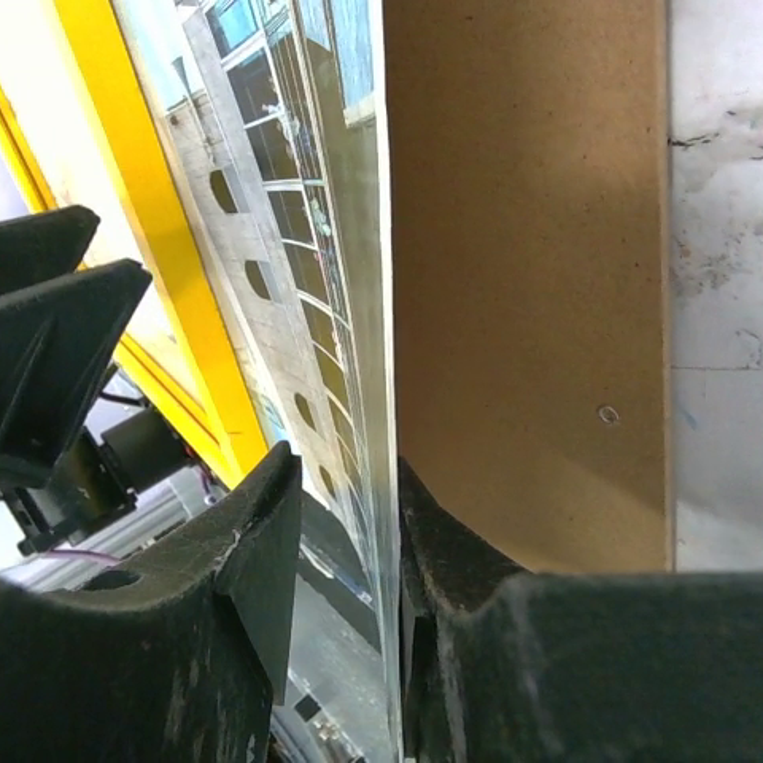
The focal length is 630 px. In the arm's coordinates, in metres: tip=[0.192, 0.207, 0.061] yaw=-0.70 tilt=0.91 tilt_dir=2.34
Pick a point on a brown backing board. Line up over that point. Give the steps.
Brown backing board: at (528, 134)
Going straight down, the gripper lands at: (475, 382)
Gap right in the image ≈ 0.005 m
Gap up in the image ≈ 0.070 m
Image right, in the arm's axes = (cos(yaw), sin(yaw)) = (cos(-0.70), sin(-0.70)) = (0.765, -0.644)
Image up, in the arm's axes = (-sin(yaw), cos(yaw)) = (0.644, 0.765)
Move = gap right × image right + gap up × image up = 0.005 × (0.765, -0.644) + 0.070 × (0.644, 0.765) = (0.049, 0.050) m
Target = tip + move = (0.192, 0.207) + (0.049, 0.050) = (0.241, 0.257) m
Distance to move = √(0.049² + 0.050²) = 0.070 m
Lined up before moving (within 0.02 m)? 0.070 ≥ 0.02, so no
